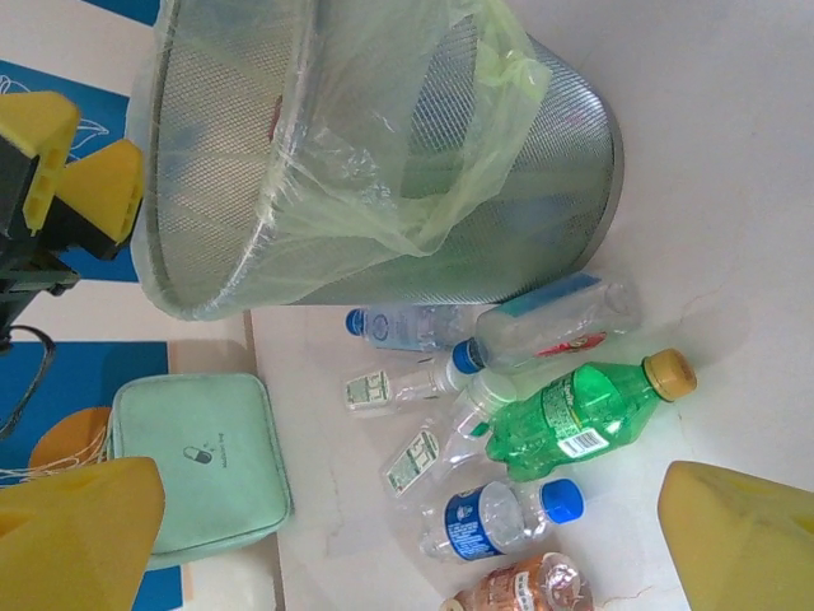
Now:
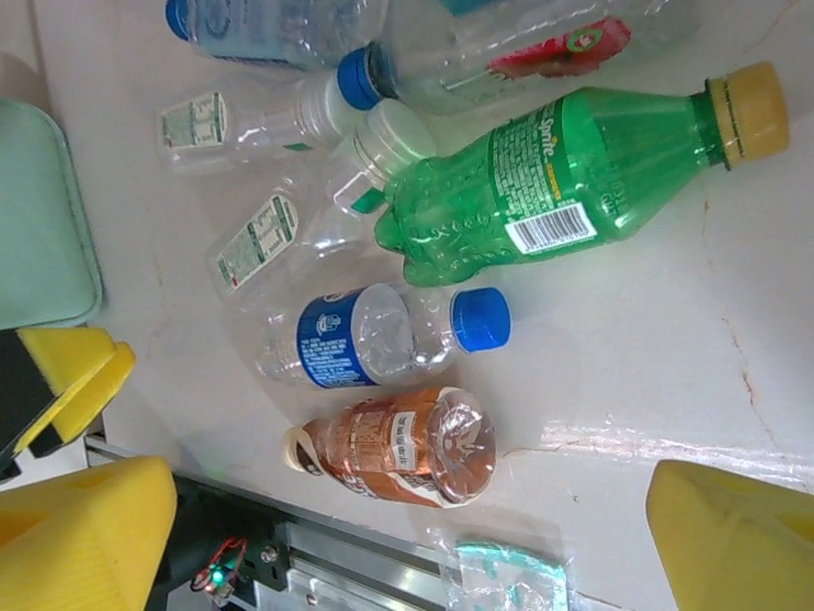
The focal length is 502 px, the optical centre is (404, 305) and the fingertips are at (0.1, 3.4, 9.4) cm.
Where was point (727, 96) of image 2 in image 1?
[651, 367]
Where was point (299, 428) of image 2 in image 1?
[450, 599]
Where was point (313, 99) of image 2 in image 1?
[440, 371]
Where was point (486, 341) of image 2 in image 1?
[566, 515]
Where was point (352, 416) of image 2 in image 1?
[488, 581]
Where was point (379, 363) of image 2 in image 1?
[500, 536]
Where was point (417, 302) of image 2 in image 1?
[519, 492]
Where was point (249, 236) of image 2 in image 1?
[408, 457]
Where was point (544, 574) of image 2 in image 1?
out of view
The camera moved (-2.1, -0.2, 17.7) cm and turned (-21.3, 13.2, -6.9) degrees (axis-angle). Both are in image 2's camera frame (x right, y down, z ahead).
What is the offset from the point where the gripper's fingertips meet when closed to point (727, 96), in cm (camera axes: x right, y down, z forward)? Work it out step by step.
Same point in image 1: (651, 367)
Lens distortion: small
With the camera's turn undone = (651, 367) rotated by (21.3, -13.2, 6.9) degrees = (524, 201)
Disparity in x = 524 − 727 = -203 px
Pixels from centre = 524 − 404 = 120 px
Depth = (focal length × move right − pixels from centre × move ahead) ÷ disparity = (502 × (-2.1) − 120 × 17.7) ÷ (-203) = (-1054.2 − 2124) ÷ (-203) = -3178.2 ÷ (-203) = 15.7 cm
Right of the camera ≈ 10.3 cm
Down from the camera ≈ -6.6 cm
Offset = (right, down, depth) − fingertips = (10.3, -6.6, 15.7) − (0.1, 3.4, 9.4) = (10.2, -10.0, 6.3) cm
Would the fingertips close on that exact spot? no
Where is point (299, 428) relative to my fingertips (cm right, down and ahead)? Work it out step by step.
Same point in image 1: (450, 599)
Lens distortion: too large to triangulate
Depth by eye ≈ 34.5 cm
Right of the camera = (x − centre x) × depth ÷ focal length = (299 − 404) × 34.5 ÷ 502 = -7.2 cm
Down from the camera = (y − centre y) × depth ÷ focal length = (428 − 305) × 34.5 ÷ 502 = 8.5 cm
Offset = (right, down, depth) − fingertips = (-7.2, 8.5, 34.5) − (0.1, 3.4, 9.4) = (-7.3, 5.1, 25.1) cm
Would the fingertips close on that exact spot? no
